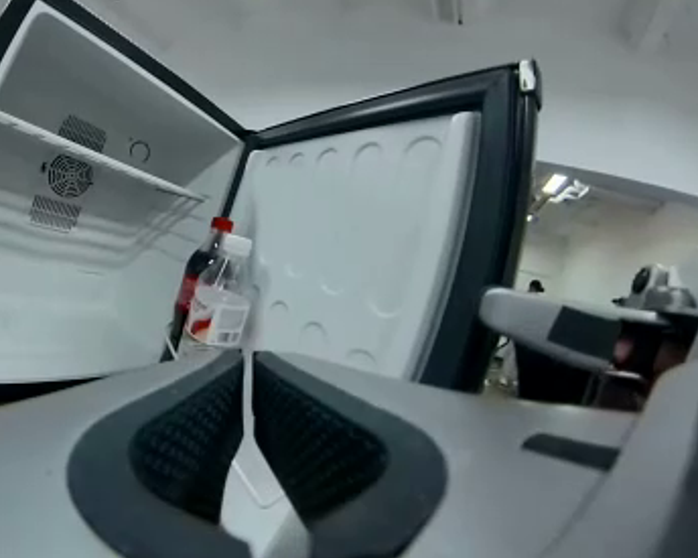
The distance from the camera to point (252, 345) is 42.8 centimeters.
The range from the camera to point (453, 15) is 218.9 centimeters.
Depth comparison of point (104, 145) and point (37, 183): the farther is point (104, 145).
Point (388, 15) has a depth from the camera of 243.3 centimeters.
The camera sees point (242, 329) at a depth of 42.6 centimeters.
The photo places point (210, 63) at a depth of 312.8 centimeters.
